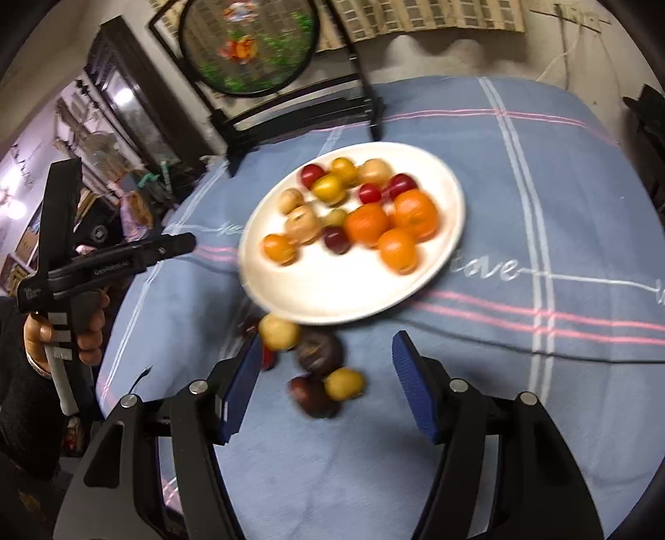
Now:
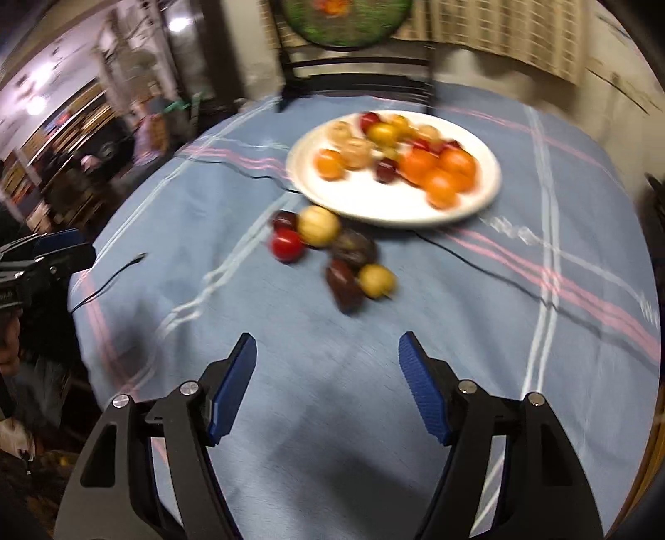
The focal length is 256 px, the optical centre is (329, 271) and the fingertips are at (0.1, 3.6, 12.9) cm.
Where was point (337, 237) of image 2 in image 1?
[297, 343]
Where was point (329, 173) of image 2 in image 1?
[279, 259]
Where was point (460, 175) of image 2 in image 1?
[416, 226]
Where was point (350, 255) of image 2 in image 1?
[314, 359]
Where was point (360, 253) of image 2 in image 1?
[323, 356]
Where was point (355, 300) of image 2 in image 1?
[325, 411]
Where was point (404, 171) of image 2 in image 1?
[352, 237]
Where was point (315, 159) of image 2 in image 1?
[261, 249]
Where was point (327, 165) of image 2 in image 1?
[275, 252]
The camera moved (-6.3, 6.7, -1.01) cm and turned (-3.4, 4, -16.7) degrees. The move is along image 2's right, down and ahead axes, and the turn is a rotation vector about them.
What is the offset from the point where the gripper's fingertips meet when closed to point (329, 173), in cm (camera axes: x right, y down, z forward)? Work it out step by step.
In image 1: (279, 259)
Lens distortion: small
Without the rotation = (279, 259) rotated by (3.4, -4, 16.7) degrees = (268, 227)
Shift in x = 268 - 329 = -61 px
Pixels from centre = 268 - 329 = -61 px
Depth = (focal length · move right - pixels from centre · move ahead) / shift = (256 · (-6.3) - (-61) · (-1.01)) / (-61) = (-1612.8 - 61.61) / (-61) = -1674.41 / (-61) = 27.4 cm
Right of the camera ≈ 0.0 cm
Down from the camera ≈ -11.1 cm
From the fingertips = (right, down, depth) - fingertips = (0.0, -11.1, 27.4) - (0.1, 3.6, 12.9) = (-0.1, -14.7, 14.5) cm
Would the fingertips close on that exact spot? no
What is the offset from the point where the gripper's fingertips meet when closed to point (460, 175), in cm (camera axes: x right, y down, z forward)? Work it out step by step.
In image 1: (416, 226)
Lens distortion: too large to triangulate
Depth ≈ 22.4 cm
Right of the camera ≈ 13.4 cm
Down from the camera ≈ -9.8 cm
From the fingertips = (right, down, depth) - fingertips = (13.4, -9.8, 22.4) - (0.1, 3.6, 12.9) = (13.3, -13.4, 9.5) cm
Would the fingertips close on that exact spot? no
